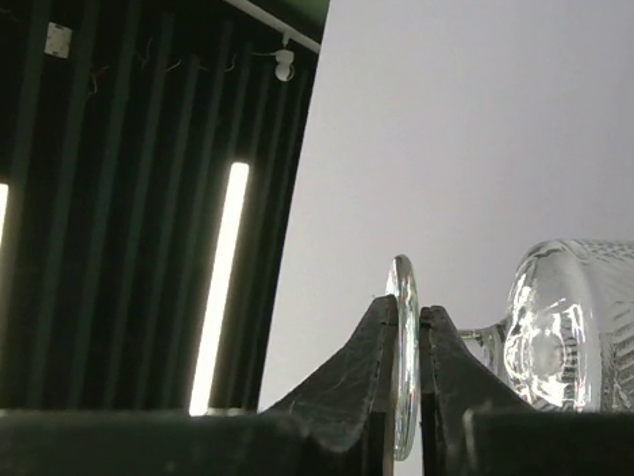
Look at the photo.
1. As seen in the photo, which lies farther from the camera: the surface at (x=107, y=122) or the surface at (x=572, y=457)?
surface at (x=107, y=122)
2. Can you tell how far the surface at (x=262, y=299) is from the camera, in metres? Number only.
2.85
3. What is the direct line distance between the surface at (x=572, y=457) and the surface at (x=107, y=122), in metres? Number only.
2.09
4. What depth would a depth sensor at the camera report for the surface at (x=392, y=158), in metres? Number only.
0.87
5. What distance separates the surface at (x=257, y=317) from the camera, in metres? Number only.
2.85
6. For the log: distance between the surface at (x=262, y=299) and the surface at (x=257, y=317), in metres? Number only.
0.09
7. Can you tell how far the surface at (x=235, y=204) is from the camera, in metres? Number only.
2.59
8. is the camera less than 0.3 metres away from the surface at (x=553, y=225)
No
